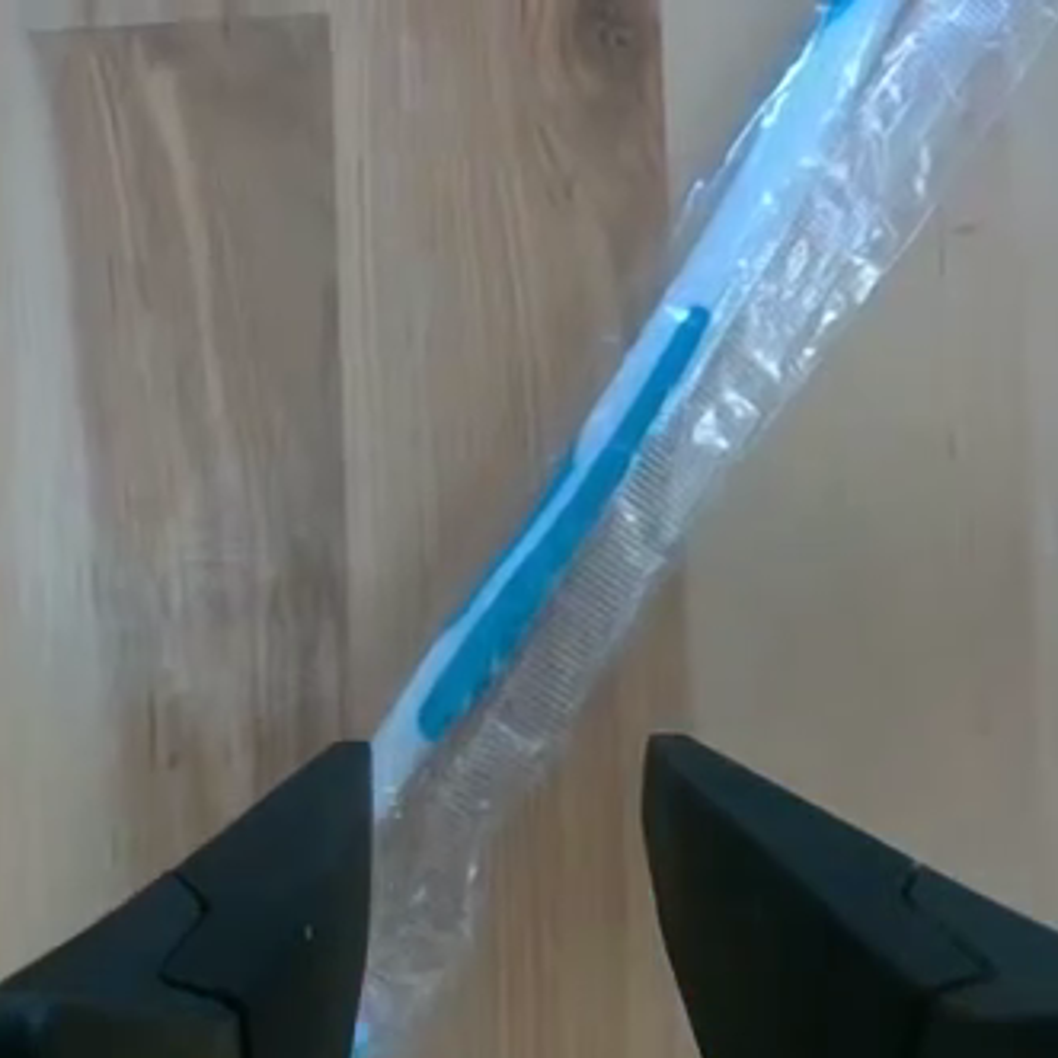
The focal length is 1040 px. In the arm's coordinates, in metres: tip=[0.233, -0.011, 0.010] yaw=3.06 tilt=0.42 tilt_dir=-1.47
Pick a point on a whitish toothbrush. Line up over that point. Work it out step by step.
Whitish toothbrush: pixel (471, 653)
Going straight down, the gripper lands at: (520, 743)
Offset right in the picture ≈ -0.006 m
Offset up in the picture ≈ 0.012 m
Picture right, in the arm's axes = (cos(yaw), sin(yaw)) = (cos(3.06), sin(3.06)) = (-0.997, 0.082)
Picture up, in the arm's axes = (-sin(yaw), cos(yaw)) = (-0.082, -0.997)
Move = offset right · picture right + offset up · picture up = -0.006 · (-0.997, 0.082) + 0.012 · (-0.082, -0.997) = (0.005, -0.012) m
New position = tip + move = (0.233, -0.011) + (0.005, -0.012) = (0.238, -0.023) m
Distance to move = √(0.005² + (-0.012)²) = 0.013 m
Lined up before moving (within 0.02 m)? 0.013 < 0.02, so yes
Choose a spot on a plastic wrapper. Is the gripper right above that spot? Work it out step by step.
Plastic wrapper: pixel (813, 206)
Going straight down, the gripper lands at: (520, 743)
Offset right in the picture ≈ 0.039 m
Offset up in the picture ≈ 0.069 m
Picture right, in the arm's axes = (cos(yaw), sin(yaw)) = (cos(3.06), sin(3.06)) = (-0.997, 0.082)
Picture up, in the arm's axes = (-sin(yaw), cos(yaw)) = (-0.082, -0.997)
Move = offset right · picture right + offset up · picture up = 0.039 · (-0.997, 0.082) + 0.069 · (-0.082, -0.997) = (-0.045, -0.066) m
New position = tip + move = (0.233, -0.011) + (-0.045, -0.066) = (0.188, -0.077) m
Distance to move = √((-0.045)² + (-0.066)²) = 0.080 m
Lined up (within 0.02 m)? 0.080 ≥ 0.02, so no
